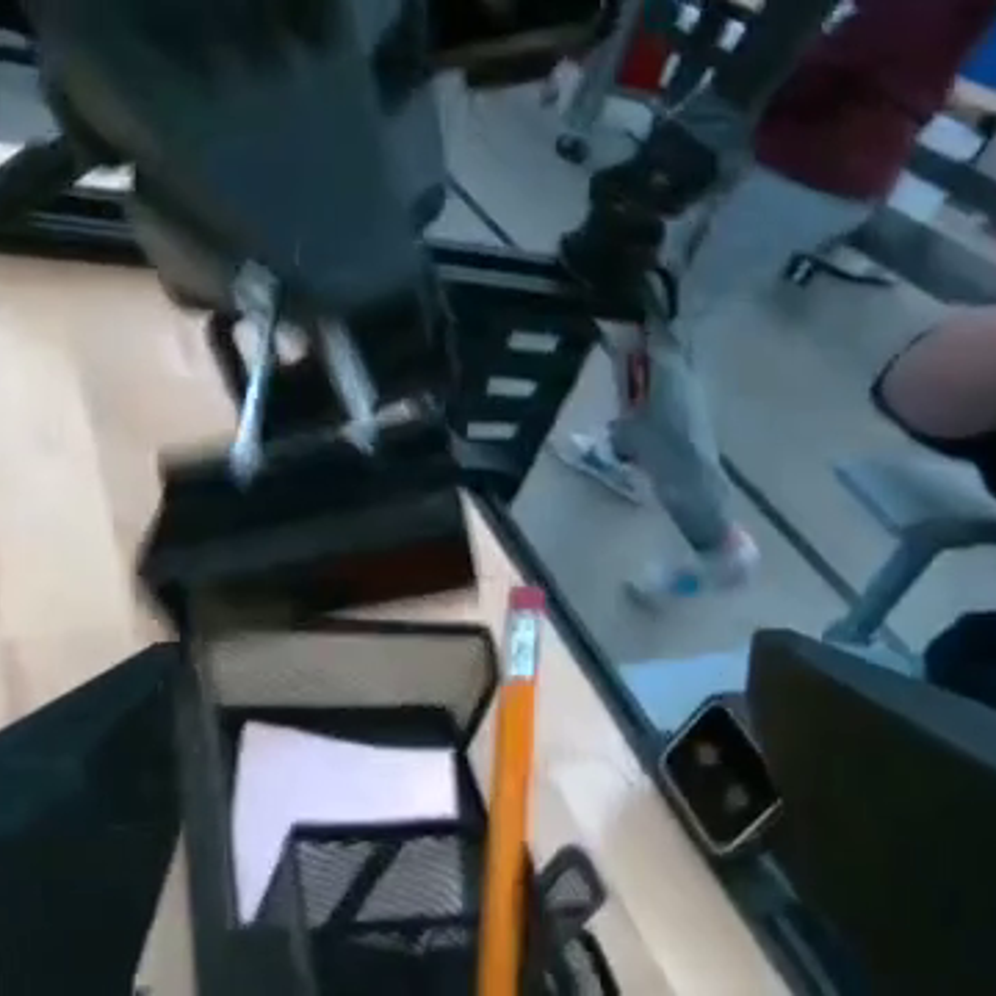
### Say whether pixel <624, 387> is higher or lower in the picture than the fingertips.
Pixel <624, 387> is higher in the picture.

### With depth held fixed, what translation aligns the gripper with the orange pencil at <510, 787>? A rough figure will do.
Jog 2 cm to the right and 6 cm down.

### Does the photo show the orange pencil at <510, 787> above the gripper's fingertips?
No.

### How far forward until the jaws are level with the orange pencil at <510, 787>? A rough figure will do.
Around 6 cm to go.

